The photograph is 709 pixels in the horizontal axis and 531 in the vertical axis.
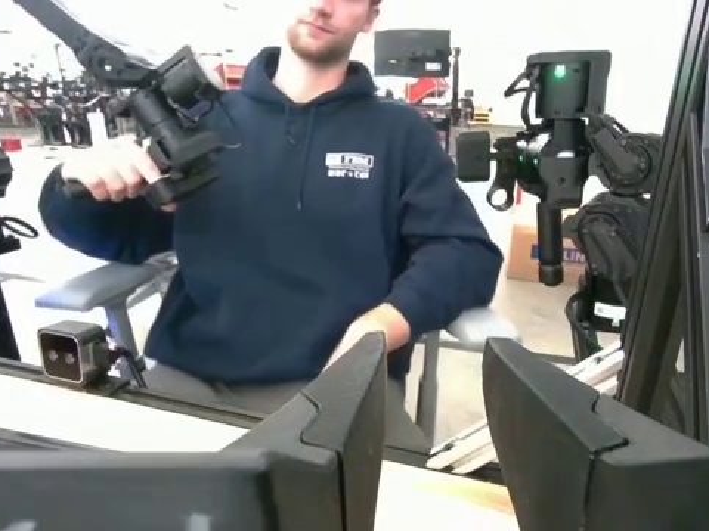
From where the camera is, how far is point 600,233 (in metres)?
0.460

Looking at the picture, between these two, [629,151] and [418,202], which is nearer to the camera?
[629,151]

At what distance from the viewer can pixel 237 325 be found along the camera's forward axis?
0.593 m

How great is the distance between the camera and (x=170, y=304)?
623mm

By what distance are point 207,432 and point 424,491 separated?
0.179 meters

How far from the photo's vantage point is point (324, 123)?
57.9cm

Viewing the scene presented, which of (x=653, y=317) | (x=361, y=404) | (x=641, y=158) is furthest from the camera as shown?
(x=641, y=158)

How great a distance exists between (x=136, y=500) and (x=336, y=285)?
542 millimetres

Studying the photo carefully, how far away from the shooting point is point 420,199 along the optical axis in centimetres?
57.2

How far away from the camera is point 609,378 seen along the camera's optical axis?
0.290 meters

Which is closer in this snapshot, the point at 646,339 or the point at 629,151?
the point at 646,339

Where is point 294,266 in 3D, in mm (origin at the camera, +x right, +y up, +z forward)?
(-70, -1, 578)

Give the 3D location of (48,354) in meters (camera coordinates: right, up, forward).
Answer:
(-0.268, -0.079, 0.439)

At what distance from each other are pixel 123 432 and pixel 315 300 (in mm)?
251

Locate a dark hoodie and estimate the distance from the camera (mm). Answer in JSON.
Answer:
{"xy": [315, 221], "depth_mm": 572}

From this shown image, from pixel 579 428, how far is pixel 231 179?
566 mm

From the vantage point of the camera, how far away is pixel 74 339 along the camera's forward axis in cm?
42.3

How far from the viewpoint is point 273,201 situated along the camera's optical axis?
575mm
